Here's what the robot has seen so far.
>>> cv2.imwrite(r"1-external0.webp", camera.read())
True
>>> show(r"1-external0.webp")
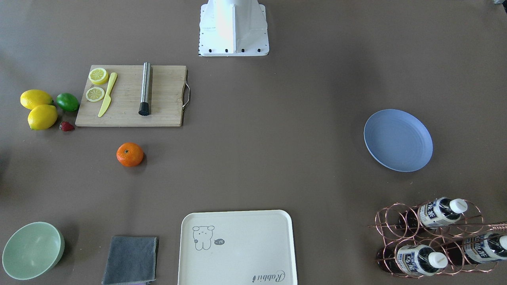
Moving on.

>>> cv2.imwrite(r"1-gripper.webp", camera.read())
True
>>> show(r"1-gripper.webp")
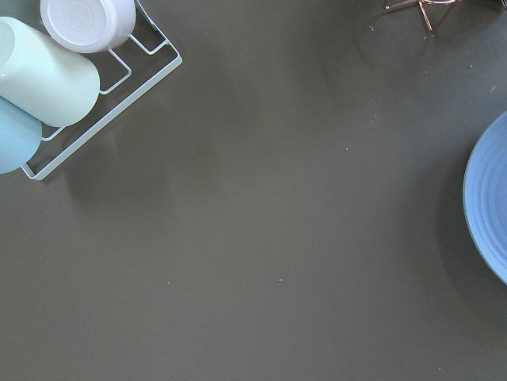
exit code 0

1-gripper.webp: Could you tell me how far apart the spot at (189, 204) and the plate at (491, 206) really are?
0.327 meters
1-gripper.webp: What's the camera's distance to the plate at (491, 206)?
0.387 meters
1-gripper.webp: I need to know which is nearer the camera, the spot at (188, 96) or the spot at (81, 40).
the spot at (81, 40)
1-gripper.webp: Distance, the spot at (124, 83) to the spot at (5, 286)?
0.281 meters
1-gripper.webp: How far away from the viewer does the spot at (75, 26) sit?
0.298 meters
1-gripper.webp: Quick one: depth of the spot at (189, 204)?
0.425 meters
